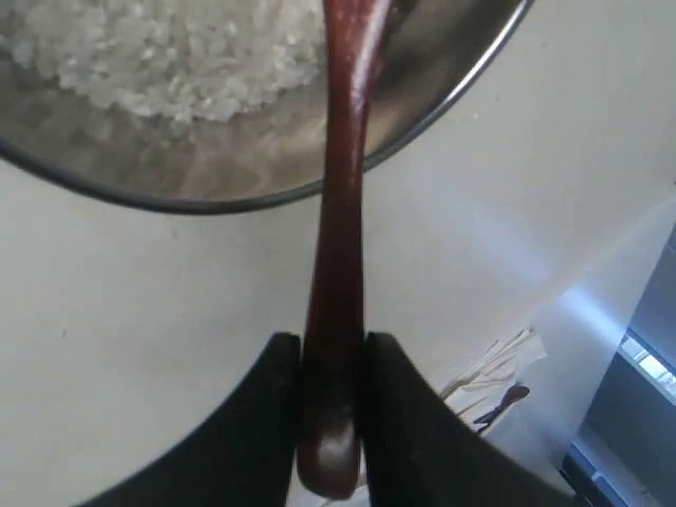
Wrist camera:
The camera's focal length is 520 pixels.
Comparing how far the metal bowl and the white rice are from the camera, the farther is the metal bowl.
